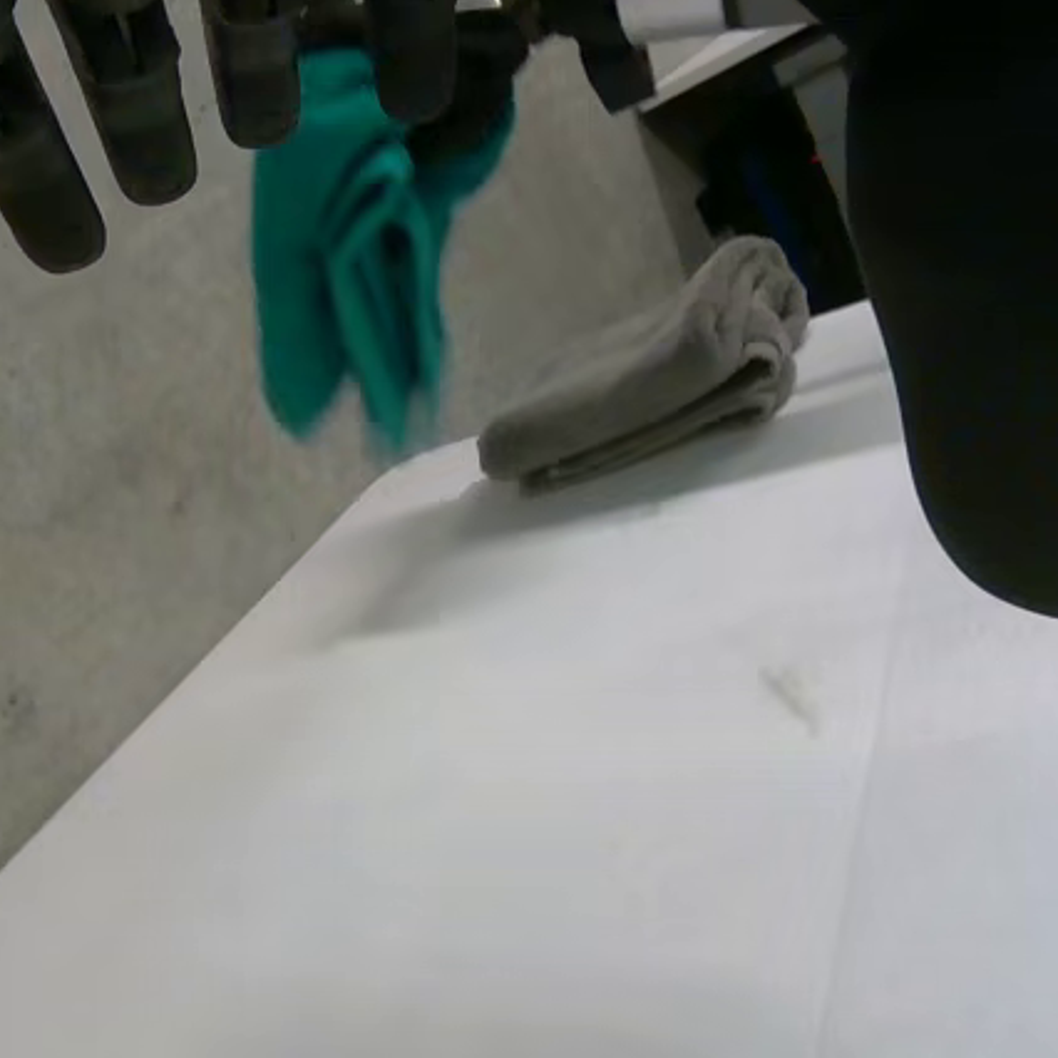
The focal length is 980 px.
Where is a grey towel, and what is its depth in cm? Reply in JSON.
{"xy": [696, 363], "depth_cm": 58.2}
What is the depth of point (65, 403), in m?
0.740
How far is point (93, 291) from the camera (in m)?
0.781
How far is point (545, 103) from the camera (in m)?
1.430
